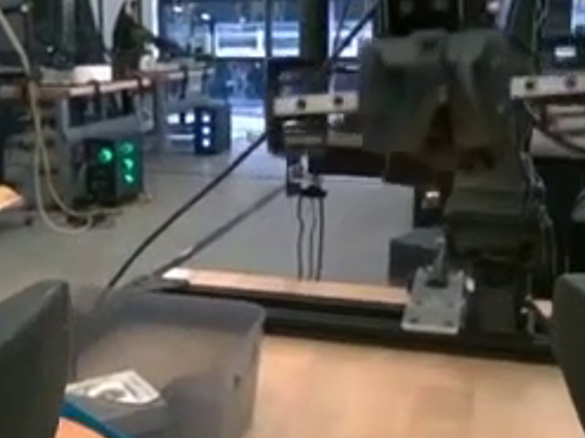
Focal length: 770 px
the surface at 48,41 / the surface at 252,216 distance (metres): 1.74
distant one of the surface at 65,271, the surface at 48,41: surface at 48,41
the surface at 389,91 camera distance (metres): 0.39
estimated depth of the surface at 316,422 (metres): 0.59
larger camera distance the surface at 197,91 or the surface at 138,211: surface at 197,91
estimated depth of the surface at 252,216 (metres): 4.48
